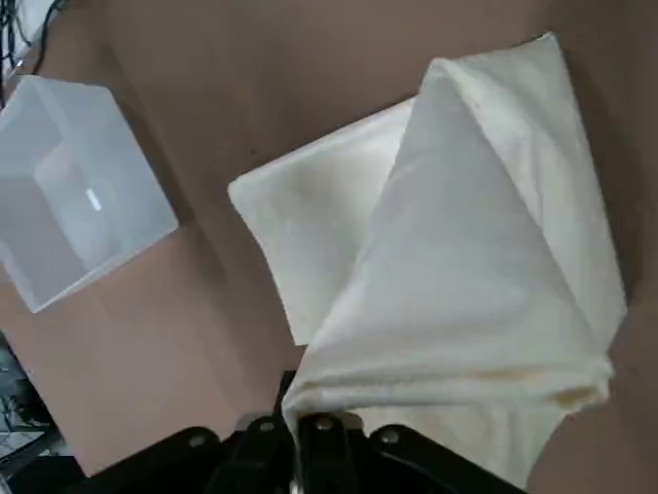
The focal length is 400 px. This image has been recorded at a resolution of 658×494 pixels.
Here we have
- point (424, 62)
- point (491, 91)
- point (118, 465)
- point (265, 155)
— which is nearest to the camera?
point (118, 465)

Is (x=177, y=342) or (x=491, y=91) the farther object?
(x=177, y=342)

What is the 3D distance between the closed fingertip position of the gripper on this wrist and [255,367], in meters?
0.46

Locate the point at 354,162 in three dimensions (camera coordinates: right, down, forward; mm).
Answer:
(25, -90, 413)

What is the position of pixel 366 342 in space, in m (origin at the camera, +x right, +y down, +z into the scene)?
(0.011, 0.029, 0.125)

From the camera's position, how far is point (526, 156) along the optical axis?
23.7cm

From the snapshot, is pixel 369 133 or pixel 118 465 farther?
pixel 369 133

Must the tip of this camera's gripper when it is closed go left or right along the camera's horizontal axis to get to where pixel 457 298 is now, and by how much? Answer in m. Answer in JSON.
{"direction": "right", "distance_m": 0.051}

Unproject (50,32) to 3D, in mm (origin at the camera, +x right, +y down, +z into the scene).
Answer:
(-400, -310, 567)

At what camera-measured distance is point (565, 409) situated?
13.4 centimetres

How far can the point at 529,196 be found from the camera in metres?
0.24

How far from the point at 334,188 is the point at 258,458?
360 mm

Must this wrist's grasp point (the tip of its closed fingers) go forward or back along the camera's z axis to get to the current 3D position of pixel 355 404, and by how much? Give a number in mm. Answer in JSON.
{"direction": "back", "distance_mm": 35}

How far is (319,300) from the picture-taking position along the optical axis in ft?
1.61

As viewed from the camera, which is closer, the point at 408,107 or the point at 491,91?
the point at 491,91

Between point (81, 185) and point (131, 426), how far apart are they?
0.51 m

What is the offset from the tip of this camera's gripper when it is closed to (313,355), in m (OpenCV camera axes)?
(0.003, -0.020, -0.028)

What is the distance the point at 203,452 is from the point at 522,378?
10.0 centimetres

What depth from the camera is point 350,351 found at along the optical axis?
0.12m

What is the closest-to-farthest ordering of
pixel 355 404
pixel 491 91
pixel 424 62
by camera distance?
pixel 355 404 < pixel 491 91 < pixel 424 62

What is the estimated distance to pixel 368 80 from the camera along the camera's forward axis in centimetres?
38.7

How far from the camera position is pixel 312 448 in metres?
0.10

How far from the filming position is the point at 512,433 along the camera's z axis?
0.17m

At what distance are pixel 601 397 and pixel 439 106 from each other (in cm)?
13.3

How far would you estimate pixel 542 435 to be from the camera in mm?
171

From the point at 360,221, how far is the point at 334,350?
315 mm

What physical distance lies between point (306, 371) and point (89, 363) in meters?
0.88
